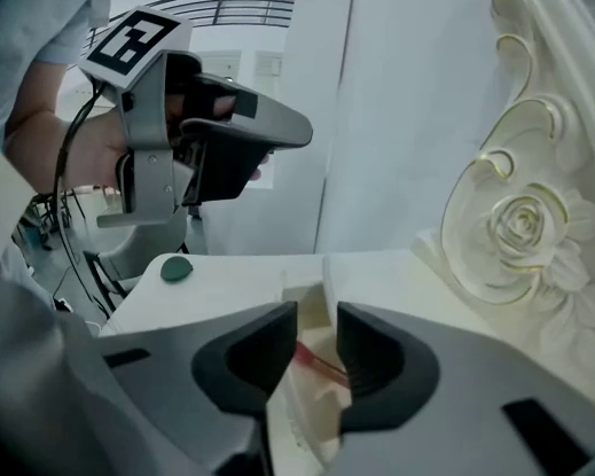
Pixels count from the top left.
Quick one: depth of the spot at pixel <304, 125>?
The spot at pixel <304, 125> sits about 13.1cm away.
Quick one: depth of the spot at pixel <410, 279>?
The spot at pixel <410, 279> sits about 15.8cm away.
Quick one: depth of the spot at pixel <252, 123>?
The spot at pixel <252, 123> sits about 11.0cm away.
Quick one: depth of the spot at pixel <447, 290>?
The spot at pixel <447, 290> sits about 13.9cm away.
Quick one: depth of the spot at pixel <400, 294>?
The spot at pixel <400, 294> sits about 14.3cm away.
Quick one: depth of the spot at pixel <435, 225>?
The spot at pixel <435, 225> sits about 21.5cm away.
